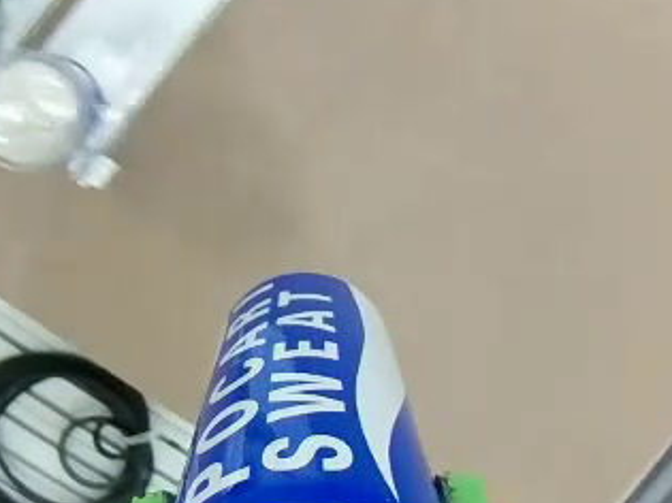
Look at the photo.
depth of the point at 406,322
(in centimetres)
Close to 52.6 cm.
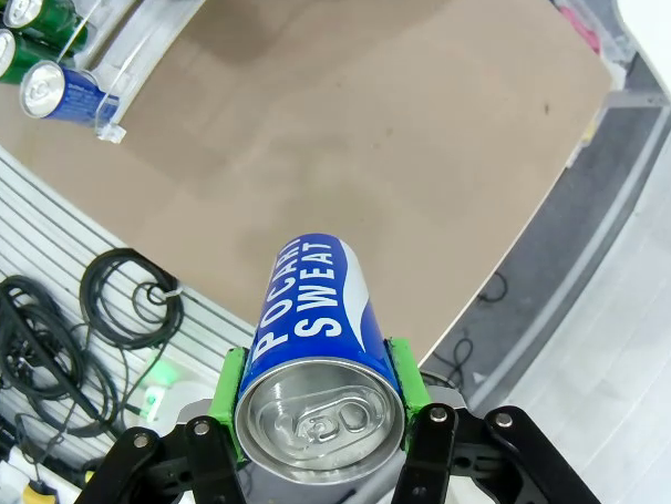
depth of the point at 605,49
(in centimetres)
Close to 124.4 cm.
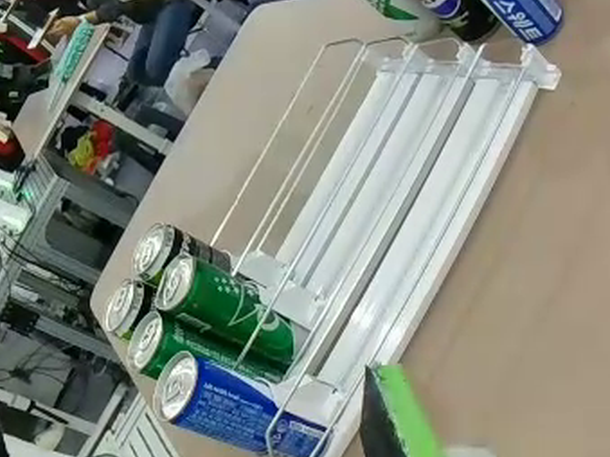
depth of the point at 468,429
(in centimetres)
Close to 41.5 cm.
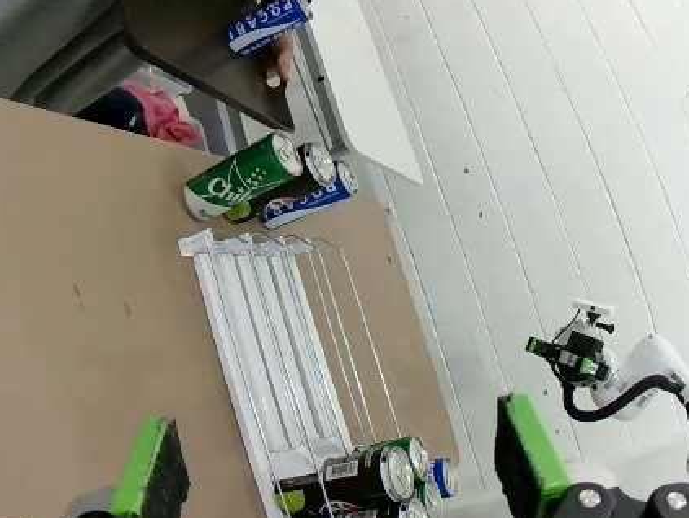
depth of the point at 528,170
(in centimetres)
Close to 205.0 cm.
